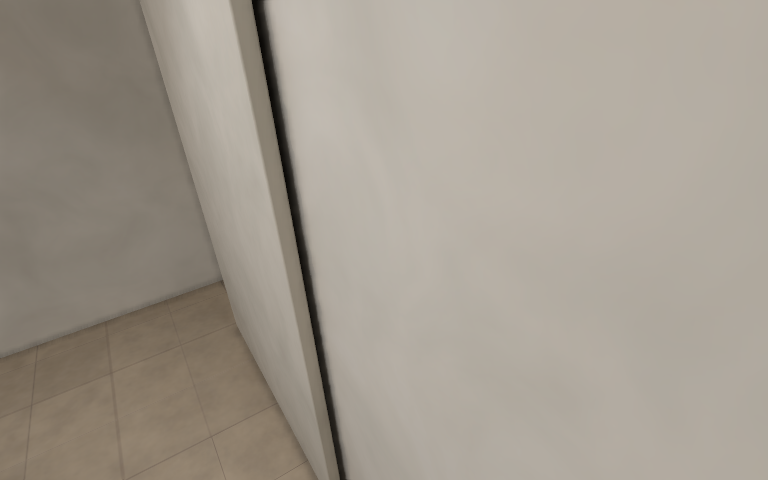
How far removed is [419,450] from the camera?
0.79m

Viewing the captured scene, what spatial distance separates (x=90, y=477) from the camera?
1658mm

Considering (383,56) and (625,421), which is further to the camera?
(383,56)

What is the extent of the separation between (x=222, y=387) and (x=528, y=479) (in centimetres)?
180.1

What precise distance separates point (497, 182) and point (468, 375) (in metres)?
0.28

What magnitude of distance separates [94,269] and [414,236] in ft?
7.91

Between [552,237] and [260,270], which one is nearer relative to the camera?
[552,237]

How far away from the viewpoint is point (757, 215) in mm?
240

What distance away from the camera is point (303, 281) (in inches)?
43.79

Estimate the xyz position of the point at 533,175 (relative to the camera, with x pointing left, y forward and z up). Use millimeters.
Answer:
(-127, 365, 55)

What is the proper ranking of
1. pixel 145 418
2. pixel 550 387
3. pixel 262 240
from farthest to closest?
pixel 145 418
pixel 262 240
pixel 550 387

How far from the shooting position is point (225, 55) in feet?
2.75

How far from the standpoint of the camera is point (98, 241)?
2.30 m

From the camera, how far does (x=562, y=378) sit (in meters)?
0.41

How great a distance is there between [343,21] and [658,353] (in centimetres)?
49.7

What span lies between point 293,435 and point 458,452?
4.274 feet

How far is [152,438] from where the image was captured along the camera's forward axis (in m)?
1.79

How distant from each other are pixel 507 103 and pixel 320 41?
1.180 ft

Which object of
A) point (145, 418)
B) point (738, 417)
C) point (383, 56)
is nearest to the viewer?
point (738, 417)

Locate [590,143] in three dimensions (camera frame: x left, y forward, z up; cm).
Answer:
(-15.0, 31.1, 7.0)

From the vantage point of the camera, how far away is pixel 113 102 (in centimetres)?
209.0

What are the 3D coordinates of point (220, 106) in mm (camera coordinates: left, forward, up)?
(387, 1015, 316)

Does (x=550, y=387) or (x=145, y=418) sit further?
(x=145, y=418)
